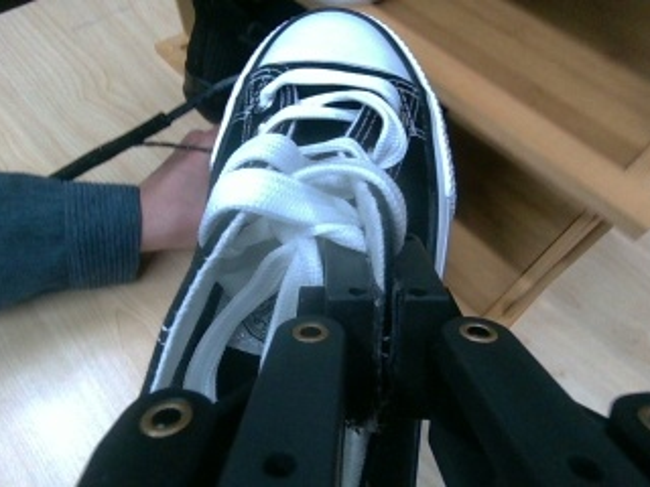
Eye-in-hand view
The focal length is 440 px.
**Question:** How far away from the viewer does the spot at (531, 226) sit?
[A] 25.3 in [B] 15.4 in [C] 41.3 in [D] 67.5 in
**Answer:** [B] 15.4 in

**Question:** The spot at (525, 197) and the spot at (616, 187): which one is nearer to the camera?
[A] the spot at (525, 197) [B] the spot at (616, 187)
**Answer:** [B] the spot at (616, 187)

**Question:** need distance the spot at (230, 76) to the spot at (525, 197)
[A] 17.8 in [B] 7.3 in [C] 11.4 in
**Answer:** [C] 11.4 in

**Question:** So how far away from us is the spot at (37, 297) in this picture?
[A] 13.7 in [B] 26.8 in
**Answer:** [A] 13.7 in

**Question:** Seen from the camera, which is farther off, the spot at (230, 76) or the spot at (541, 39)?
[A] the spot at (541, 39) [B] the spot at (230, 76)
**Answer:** [B] the spot at (230, 76)

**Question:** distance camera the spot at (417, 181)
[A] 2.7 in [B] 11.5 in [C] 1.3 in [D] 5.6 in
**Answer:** [D] 5.6 in

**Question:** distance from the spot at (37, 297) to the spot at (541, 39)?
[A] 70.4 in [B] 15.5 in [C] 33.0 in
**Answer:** [B] 15.5 in

